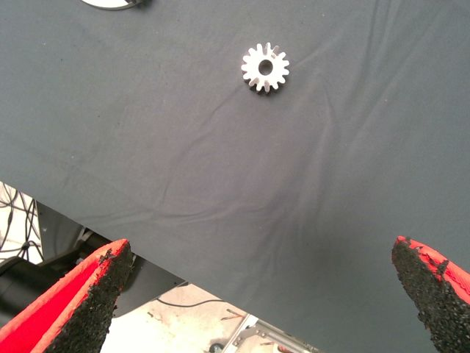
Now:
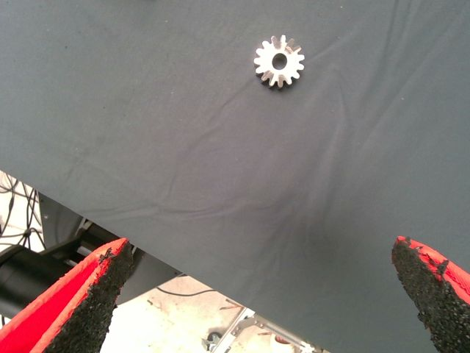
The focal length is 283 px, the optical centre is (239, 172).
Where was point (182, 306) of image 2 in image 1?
[183, 317]
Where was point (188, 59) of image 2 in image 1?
[179, 68]
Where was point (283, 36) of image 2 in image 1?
[268, 43]
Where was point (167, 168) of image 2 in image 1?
[160, 174]
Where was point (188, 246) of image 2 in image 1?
[183, 250]
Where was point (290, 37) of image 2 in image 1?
[275, 44]
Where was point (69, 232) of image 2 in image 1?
[68, 244]
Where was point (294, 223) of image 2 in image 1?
[287, 224]
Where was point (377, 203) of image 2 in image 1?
[367, 202]
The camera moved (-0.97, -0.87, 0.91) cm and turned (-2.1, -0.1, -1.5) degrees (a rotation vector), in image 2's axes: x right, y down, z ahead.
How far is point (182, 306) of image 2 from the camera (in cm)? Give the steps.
In image 1: (183, 317)
Lens distortion: small
Without the rotation = (183, 317) rotated by (2.1, 0.1, 1.5) degrees = (181, 303)
Shift in y = 303 - 306 = -3 px, too small to triangulate
Estimated depth ≈ 133.0 cm
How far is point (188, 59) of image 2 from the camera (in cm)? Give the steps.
In image 1: (179, 68)
Lens distortion: small
Without the rotation = (179, 68) rotated by (2.1, 0.1, 1.5) degrees = (182, 55)
Shift in x = 182 - 188 = -6 px, too small to triangulate
Estimated depth ≈ 32.0 cm
